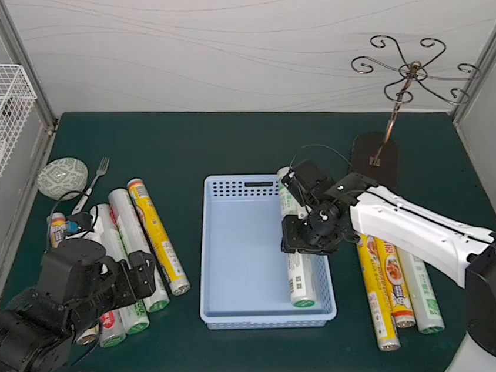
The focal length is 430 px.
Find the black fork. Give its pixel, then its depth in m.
(105, 162), 1.114 m
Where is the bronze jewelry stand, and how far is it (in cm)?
(374, 154), 109.6 cm
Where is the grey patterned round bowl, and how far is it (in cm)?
(63, 179), 106.6 cm
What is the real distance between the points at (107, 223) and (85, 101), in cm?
41.1
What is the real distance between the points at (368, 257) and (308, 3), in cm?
58.8
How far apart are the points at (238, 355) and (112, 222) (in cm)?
39.8
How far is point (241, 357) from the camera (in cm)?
82.2
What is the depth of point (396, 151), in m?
1.136
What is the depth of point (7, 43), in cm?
102.8
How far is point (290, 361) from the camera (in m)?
0.824
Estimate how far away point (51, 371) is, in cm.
46.8
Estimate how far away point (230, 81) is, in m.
1.164
